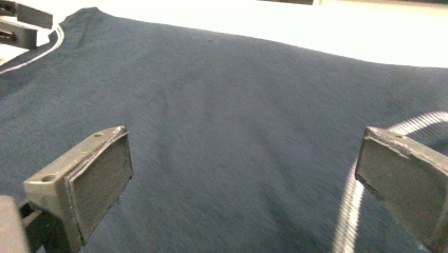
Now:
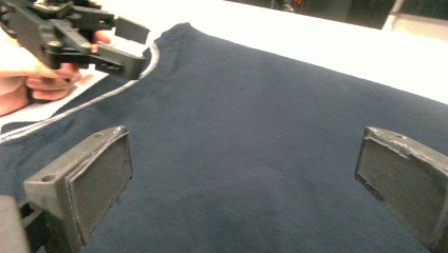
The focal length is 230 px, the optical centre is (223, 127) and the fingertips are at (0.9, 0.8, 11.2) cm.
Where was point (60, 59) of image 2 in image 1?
out of view
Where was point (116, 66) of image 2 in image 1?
[7, 35]
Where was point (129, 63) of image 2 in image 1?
[20, 33]
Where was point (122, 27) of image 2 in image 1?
[23, 13]
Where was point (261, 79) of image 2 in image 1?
[153, 44]
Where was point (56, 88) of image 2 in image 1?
out of view
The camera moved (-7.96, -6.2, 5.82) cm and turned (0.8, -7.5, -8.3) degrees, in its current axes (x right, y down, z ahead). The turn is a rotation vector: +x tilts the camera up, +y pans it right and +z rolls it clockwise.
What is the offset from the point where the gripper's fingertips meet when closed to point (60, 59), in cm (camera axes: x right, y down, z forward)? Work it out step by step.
In image 1: out of view, so can't triangulate
Depth by eye ≈ 17.7 cm
Right of the camera = (x − centre x) × depth / focal length = (60 − 223) × 17.7 / 230 = -12.5 cm
Down from the camera = (y − centre y) × depth / focal length = (59 − 127) × 17.7 / 230 = -5.2 cm
From the fingertips = (right, down, depth) − fingertips = (-12.5, -5.2, 17.7) − (0.9, 0.8, 11.2) = (-13.4, -6.0, 6.5) cm
Between the fingers? no
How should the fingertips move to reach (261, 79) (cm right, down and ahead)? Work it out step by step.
In image 1: (153, 44)
Lens distortion: small
Without the rotation = (153, 44) rotated by (-0.8, 7.5, 8.3) degrees = (197, 43)
Disparity in x = 197 − 261 = -64 px
Pixels from centre = 197 − 223 = -26 px
Depth = (focal length × move right − pixels from centre × move ahead) / disparity = (230 × (-7.96) − (-26) × 5.82) / (-64) = (-1830.8 − (-151.32)) / (-64) = -1679.48 / (-64) = 26.2 cm
Right of the camera = (x − centre x) × depth / focal length = (261 − 223) × 26.2 / 230 = 4.3 cm
Down from the camera = (y − centre y) × depth / focal length = (79 − 127) × 26.2 / 230 = -5.5 cm
From the fingertips = (right, down, depth) − fingertips = (4.3, -5.5, 26.2) − (0.9, 0.8, 11.2) = (3.4, -6.3, 15.0) cm
Between the fingers? no
